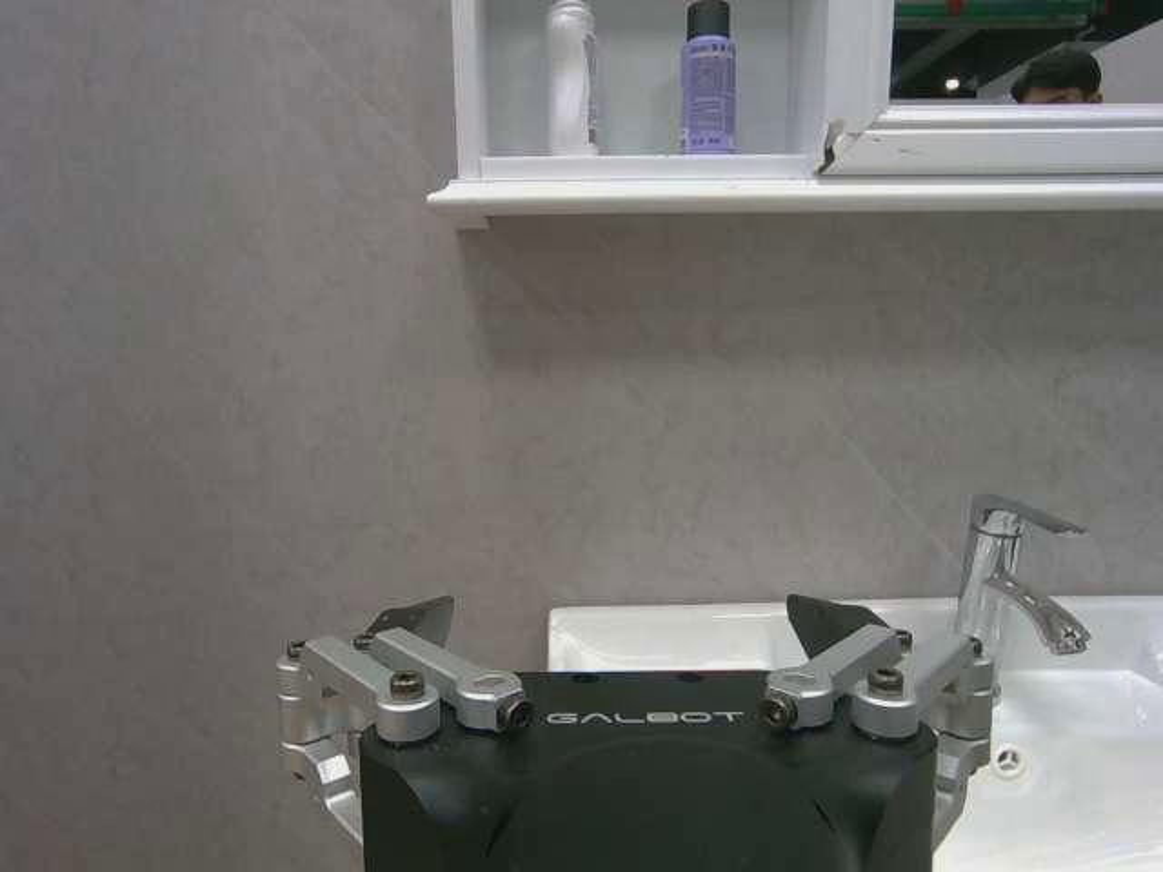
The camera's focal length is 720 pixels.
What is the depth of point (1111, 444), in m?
0.70
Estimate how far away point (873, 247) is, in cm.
66.0
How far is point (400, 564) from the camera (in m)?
0.71
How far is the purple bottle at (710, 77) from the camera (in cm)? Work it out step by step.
Real size ~ 4.1 cm
Endpoints: (682, 77), (735, 77)
Size in pixels = 735 - 682 = 53 px
Distance from the camera = focal length * real size / size in pixels = 720 * 4.1 / 53 = 55.7 cm
